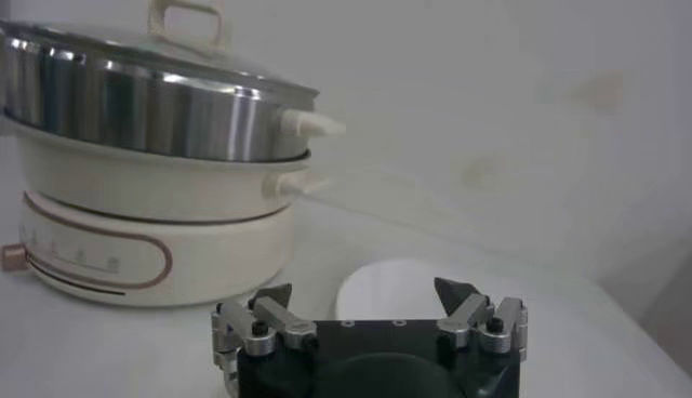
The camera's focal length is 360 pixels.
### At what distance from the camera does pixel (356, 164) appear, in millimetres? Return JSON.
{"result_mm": 734}

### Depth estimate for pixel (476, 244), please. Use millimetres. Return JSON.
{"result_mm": 705}

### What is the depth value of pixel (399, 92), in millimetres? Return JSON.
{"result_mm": 687}

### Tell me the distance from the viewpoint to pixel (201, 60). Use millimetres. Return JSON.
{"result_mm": 287}

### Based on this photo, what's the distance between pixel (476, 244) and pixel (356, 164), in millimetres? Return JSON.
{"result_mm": 288}

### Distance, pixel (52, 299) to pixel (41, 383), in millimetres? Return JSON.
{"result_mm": 103}

